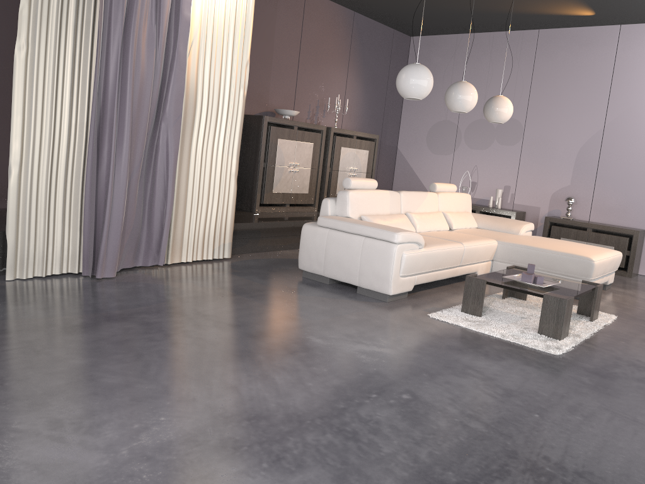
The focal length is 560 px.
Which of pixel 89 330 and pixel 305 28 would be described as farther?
pixel 305 28

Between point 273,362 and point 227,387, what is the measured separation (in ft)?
1.25

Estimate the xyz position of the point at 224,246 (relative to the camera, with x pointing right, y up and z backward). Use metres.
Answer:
(-0.87, -0.29, -4.97)

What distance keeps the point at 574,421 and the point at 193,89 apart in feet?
11.4

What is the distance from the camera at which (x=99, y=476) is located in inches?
65.8

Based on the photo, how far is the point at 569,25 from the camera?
714 centimetres

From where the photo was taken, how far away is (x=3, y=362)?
238cm

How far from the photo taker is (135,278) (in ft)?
13.2

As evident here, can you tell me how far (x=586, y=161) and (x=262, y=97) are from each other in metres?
4.17

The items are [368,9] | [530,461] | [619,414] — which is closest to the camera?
[530,461]

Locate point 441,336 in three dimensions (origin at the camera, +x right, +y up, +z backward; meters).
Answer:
(0.74, -0.75, -3.44)

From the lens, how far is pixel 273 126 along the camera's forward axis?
622 centimetres

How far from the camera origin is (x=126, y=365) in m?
2.49

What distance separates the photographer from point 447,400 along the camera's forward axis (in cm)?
250

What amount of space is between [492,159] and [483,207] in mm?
789

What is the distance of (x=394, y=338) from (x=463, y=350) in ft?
1.30

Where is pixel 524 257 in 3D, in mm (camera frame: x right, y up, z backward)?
(1896, -404, -5239)

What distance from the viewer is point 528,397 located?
2.63 meters

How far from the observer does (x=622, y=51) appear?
22.5ft

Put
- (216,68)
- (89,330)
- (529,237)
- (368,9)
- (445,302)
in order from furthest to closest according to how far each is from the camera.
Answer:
1. (368,9)
2. (529,237)
3. (216,68)
4. (445,302)
5. (89,330)

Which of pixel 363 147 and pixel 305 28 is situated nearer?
pixel 305 28

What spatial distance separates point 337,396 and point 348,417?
0.19 metres

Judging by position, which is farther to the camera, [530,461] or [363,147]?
[363,147]
